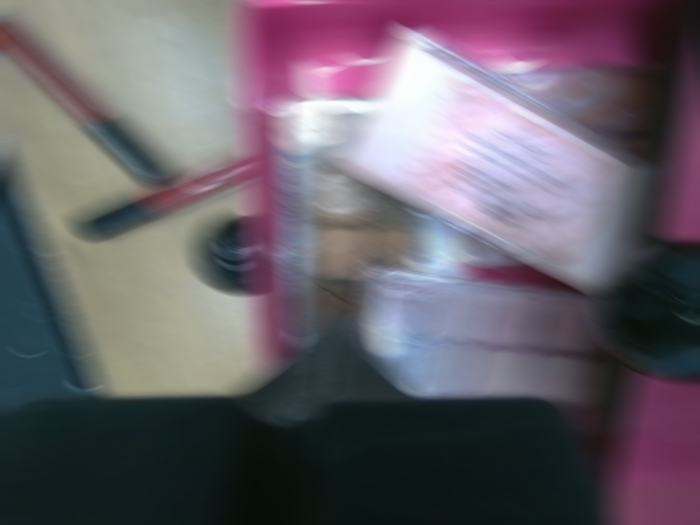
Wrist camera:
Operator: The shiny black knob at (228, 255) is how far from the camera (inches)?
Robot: 6.0
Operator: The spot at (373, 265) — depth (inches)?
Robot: 6.2
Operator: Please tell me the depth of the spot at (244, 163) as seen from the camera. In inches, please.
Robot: 8.7
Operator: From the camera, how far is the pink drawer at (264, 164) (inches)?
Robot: 5.4
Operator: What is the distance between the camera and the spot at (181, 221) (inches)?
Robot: 9.2
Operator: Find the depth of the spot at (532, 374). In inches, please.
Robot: 6.1
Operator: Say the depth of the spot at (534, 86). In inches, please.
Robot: 5.5
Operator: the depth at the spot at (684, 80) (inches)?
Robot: 4.2
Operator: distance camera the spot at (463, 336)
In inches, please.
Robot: 5.9
